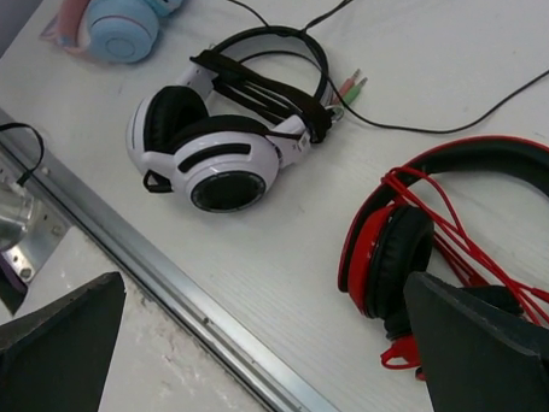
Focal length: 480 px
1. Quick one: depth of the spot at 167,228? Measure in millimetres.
489 millimetres
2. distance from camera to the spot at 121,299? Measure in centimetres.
15.0 centimetres
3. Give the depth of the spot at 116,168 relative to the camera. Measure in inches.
21.3 inches
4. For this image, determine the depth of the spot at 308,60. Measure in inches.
18.9 inches
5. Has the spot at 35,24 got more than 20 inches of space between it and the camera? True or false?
true
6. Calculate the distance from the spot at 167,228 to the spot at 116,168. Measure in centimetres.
11.0 centimetres
